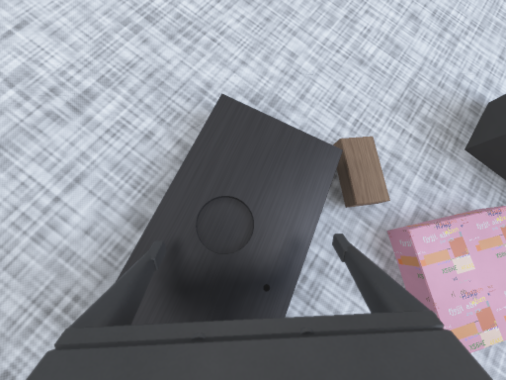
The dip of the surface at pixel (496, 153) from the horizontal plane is 90 deg.
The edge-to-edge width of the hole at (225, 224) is 41 mm.
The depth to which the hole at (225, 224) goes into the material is 6 mm.
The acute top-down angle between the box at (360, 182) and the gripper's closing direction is 85 deg.
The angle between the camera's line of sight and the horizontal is 75 deg.
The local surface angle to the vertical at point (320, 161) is 90 deg.
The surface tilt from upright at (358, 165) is 90 deg.
